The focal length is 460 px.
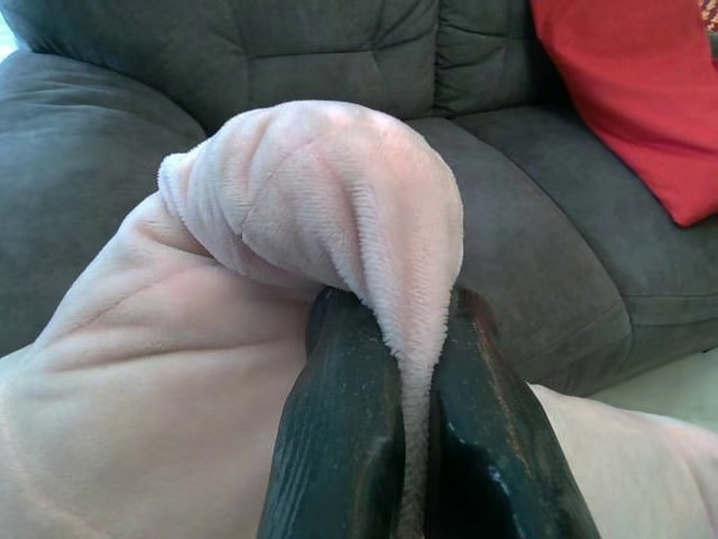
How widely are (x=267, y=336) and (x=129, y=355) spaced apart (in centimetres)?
3.2

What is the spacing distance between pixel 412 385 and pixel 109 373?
2.96 inches

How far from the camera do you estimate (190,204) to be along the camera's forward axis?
106 mm

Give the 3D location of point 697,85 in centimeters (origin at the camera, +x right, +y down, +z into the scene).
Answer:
(56.4, -30.2, 76.5)

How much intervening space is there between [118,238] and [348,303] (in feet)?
0.250

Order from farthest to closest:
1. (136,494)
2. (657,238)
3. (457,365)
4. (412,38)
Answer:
(412,38)
(657,238)
(136,494)
(457,365)

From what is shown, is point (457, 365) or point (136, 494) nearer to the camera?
point (457, 365)

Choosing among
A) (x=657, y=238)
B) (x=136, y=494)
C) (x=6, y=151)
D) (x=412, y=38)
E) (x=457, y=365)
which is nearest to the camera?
(x=457, y=365)

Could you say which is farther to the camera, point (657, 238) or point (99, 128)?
point (657, 238)

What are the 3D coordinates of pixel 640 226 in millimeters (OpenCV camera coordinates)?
(410, -57, 669)

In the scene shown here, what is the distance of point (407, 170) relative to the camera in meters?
0.075

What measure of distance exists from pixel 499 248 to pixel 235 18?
0.494 metres

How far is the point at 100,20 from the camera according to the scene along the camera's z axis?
0.591 m

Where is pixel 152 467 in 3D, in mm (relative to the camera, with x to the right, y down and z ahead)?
(-45, 43, 96)

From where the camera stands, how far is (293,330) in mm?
106

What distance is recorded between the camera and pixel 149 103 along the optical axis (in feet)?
1.982

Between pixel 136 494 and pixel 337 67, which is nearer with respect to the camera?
pixel 136 494

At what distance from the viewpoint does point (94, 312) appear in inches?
4.27

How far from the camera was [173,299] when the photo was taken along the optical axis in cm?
10.7

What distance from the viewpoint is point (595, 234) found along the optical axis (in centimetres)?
65.3

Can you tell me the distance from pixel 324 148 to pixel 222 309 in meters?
0.050

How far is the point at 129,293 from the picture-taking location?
4.31 inches

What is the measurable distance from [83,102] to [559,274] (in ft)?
2.031
